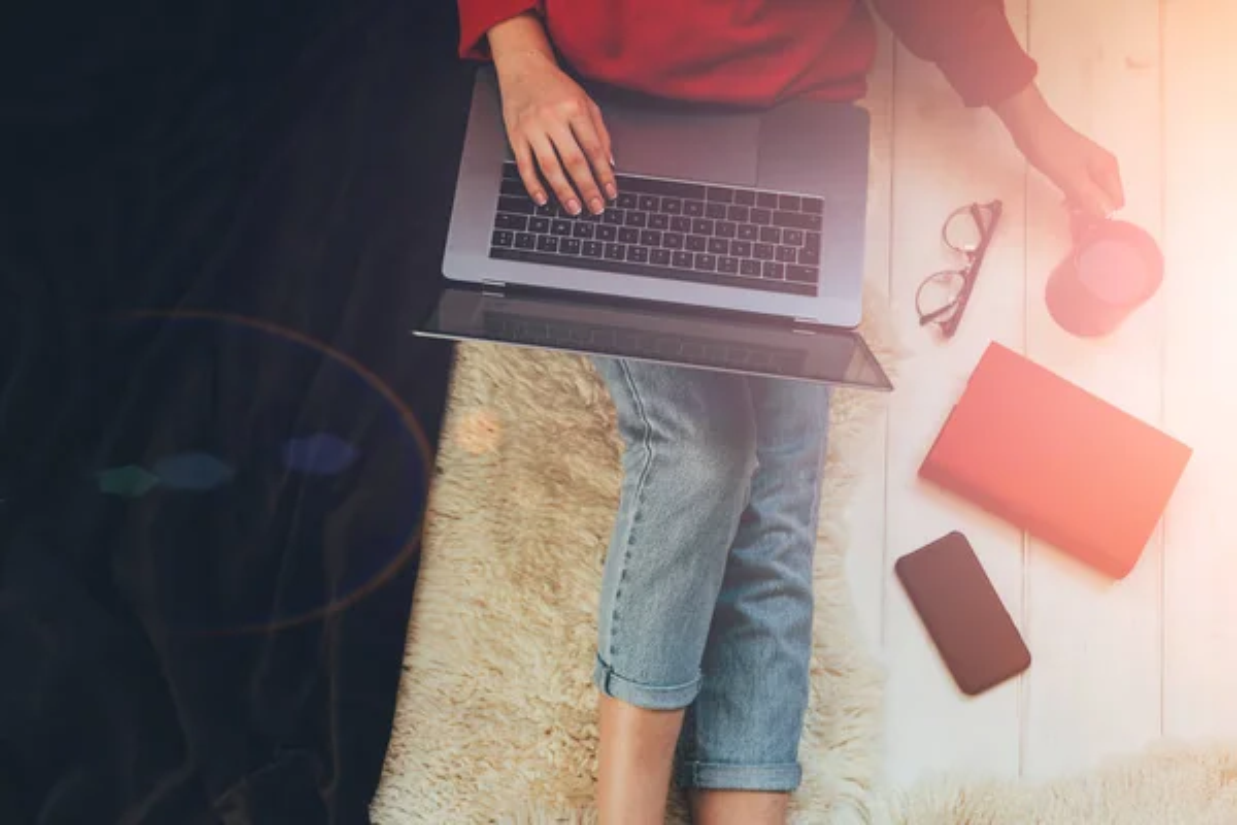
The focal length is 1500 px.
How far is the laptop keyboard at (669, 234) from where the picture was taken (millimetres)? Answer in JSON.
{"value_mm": 1222}
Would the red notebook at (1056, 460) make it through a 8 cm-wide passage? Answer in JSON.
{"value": false}
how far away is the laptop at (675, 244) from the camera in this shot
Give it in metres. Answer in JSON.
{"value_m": 1.221}
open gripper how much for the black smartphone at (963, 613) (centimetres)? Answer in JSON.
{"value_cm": 7.2}
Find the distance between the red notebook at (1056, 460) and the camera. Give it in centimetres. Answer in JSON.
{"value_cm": 133.5}
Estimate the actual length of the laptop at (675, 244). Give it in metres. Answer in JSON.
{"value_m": 0.337}
